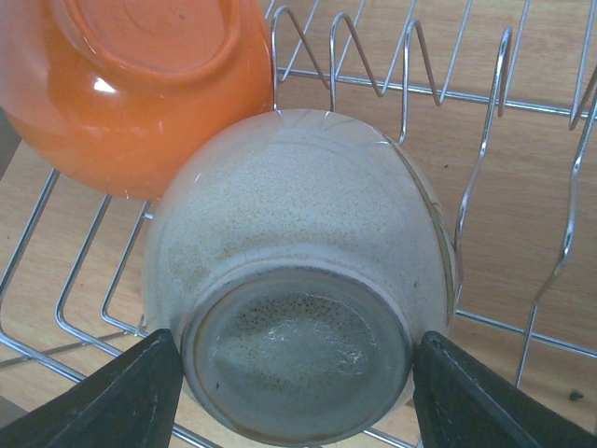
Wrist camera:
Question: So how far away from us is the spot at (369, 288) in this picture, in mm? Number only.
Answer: 81

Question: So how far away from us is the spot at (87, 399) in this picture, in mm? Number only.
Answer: 59

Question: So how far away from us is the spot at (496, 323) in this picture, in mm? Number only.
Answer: 182

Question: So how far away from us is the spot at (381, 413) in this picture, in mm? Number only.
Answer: 90

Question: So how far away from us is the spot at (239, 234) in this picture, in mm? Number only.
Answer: 88

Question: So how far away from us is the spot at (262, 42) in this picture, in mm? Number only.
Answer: 140

